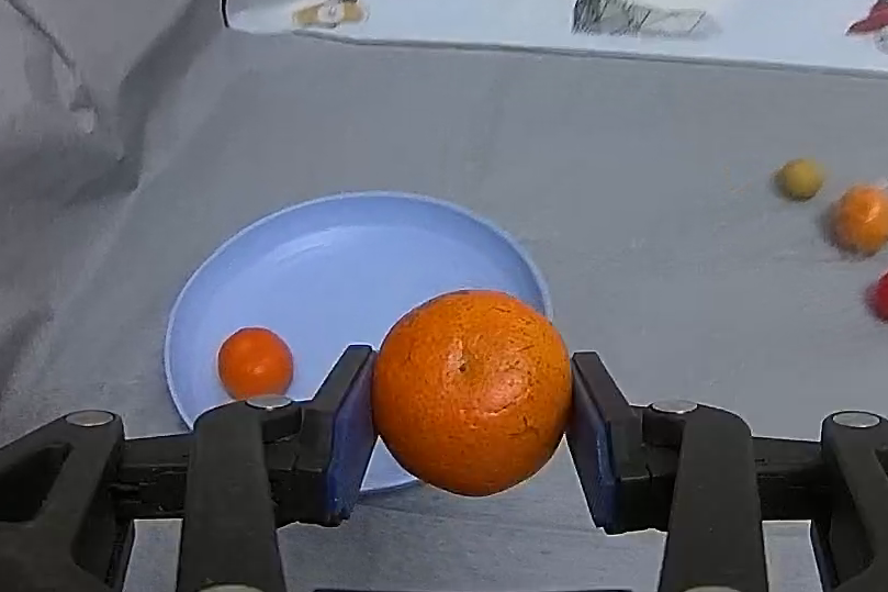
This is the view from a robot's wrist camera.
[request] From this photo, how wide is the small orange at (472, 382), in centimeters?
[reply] 3.0 cm
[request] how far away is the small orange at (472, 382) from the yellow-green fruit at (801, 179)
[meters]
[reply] 0.415 m
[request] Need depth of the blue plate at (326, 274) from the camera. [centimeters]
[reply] 45.1 cm
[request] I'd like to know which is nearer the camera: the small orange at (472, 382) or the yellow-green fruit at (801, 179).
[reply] The small orange
